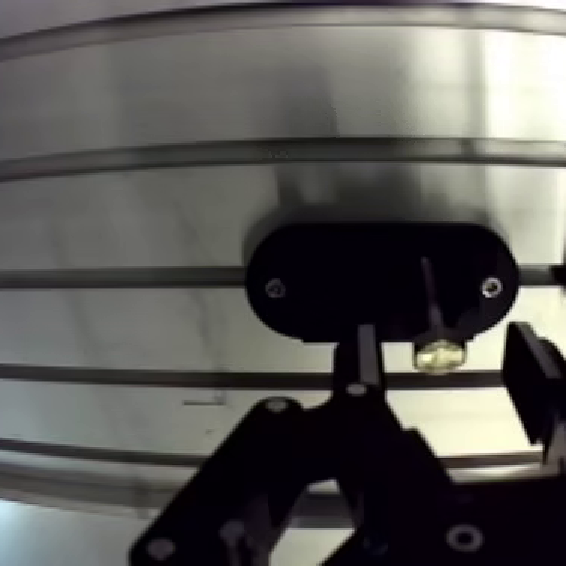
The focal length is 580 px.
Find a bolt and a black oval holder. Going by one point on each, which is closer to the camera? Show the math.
Bolt: pixel (435, 352), depth ≈ 17.9 cm
Black oval holder: pixel (324, 279), depth ≈ 21.3 cm
Comparison: 17.9 < 21.3
Answer: bolt
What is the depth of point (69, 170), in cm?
20.9
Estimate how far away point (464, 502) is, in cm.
9.0
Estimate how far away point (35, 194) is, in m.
0.21
